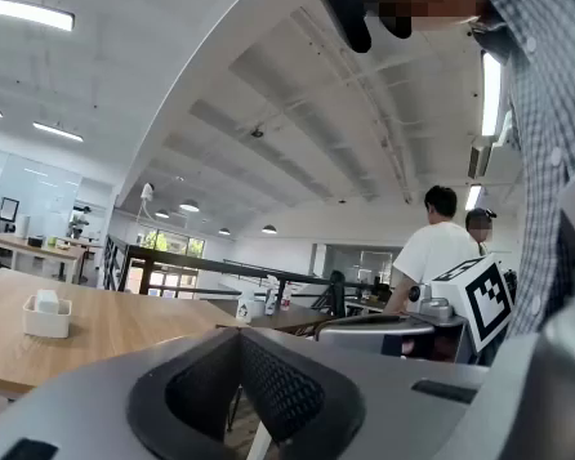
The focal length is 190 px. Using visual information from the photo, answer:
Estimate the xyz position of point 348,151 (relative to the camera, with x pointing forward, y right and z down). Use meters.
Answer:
(3.910, 1.293, -1.595)

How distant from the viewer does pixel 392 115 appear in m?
2.585

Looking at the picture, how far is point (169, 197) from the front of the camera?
5.869m

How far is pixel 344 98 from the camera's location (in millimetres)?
2592

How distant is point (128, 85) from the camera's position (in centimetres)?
221.7

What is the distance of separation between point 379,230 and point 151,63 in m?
6.357

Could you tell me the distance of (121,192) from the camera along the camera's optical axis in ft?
11.814

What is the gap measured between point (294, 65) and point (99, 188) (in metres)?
5.324

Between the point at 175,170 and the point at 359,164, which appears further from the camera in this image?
the point at 175,170

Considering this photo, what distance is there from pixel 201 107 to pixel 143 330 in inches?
145.15

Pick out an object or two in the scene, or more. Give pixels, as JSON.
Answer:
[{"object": "white tissue holder", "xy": [47, 317]}]

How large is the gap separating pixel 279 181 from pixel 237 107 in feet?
8.958

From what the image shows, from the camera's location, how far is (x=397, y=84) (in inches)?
80.30

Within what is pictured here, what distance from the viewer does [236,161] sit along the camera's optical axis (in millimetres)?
4699

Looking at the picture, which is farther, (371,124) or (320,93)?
(371,124)

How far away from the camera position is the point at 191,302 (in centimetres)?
104.3

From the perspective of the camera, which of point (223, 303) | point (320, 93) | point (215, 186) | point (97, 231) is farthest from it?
point (215, 186)

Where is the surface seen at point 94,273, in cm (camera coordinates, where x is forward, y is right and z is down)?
(296.2, -423.2, 100.9)
